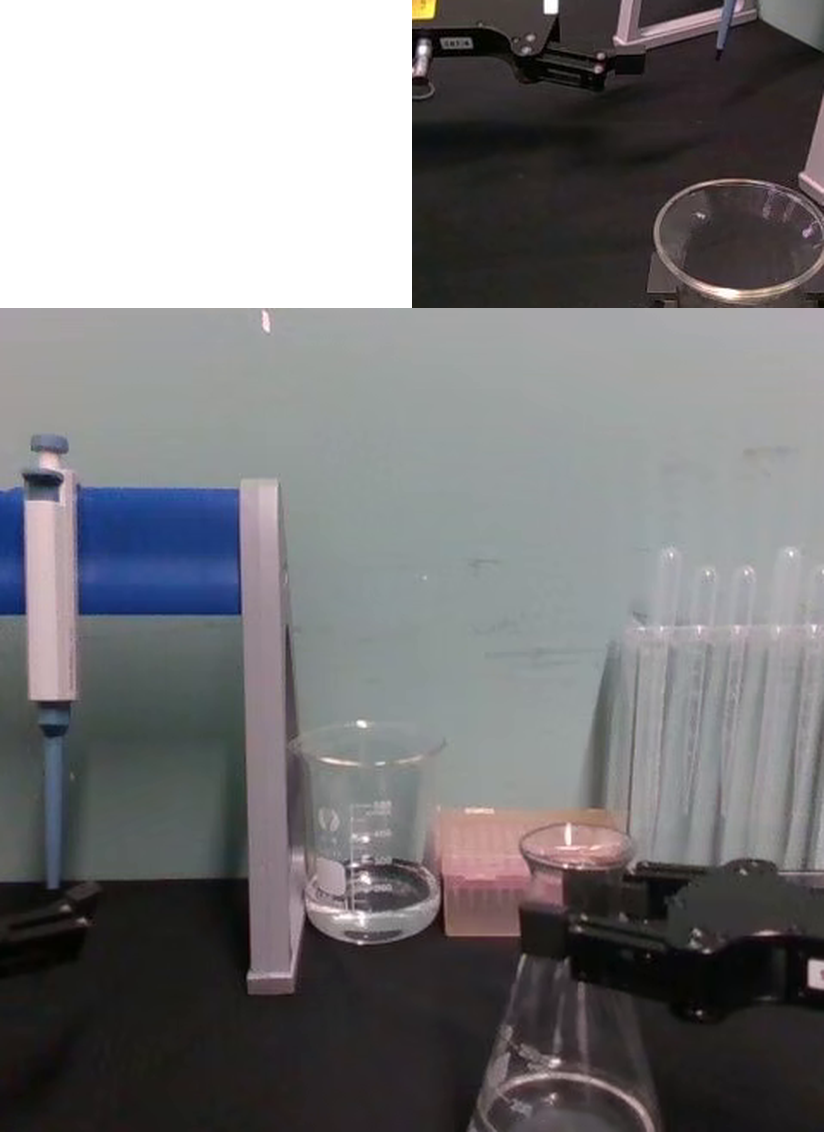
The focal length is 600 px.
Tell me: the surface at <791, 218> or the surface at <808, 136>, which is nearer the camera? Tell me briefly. Going with the surface at <791, 218>.
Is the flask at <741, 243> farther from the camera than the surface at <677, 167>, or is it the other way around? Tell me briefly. The surface at <677, 167>.
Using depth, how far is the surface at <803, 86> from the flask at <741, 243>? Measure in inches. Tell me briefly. Approximately 14.8 in.
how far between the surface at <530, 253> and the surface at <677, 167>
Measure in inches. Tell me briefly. roughly 4.7 in
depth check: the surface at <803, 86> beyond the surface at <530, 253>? yep
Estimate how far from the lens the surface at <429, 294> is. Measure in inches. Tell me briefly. Somewhere near 14.1 in.
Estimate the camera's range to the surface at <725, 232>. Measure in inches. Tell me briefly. Depth: 6.6 in.
